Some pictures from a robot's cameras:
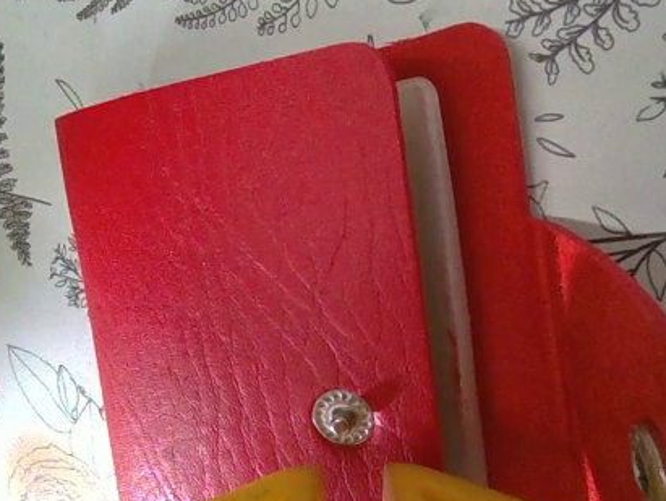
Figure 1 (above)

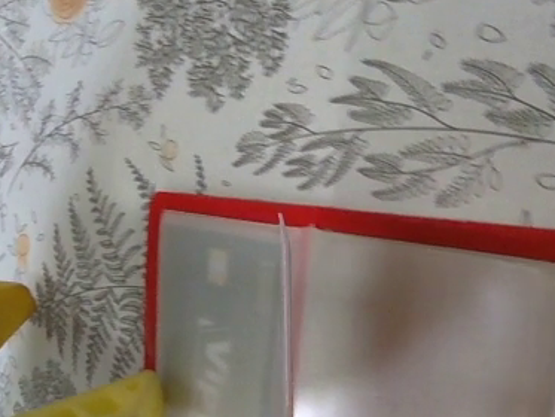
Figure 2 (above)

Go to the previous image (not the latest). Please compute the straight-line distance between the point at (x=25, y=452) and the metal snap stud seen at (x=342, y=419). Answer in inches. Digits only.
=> 4.0
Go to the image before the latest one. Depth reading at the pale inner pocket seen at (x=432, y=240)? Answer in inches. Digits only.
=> 3.6
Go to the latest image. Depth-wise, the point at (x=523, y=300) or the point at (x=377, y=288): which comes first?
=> point at (x=523, y=300)
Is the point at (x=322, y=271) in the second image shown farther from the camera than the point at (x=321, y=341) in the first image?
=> Yes
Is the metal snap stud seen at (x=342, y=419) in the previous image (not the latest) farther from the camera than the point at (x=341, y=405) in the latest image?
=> No
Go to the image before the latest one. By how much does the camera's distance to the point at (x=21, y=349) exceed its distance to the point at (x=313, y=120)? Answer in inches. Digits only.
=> 2.3
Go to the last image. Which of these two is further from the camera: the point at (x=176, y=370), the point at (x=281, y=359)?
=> point at (x=176, y=370)
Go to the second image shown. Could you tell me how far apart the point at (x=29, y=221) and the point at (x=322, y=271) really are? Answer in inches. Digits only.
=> 7.5
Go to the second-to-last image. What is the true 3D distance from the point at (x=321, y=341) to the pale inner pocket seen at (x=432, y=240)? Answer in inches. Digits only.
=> 0.9
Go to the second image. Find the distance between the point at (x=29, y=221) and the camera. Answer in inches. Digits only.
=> 11.4
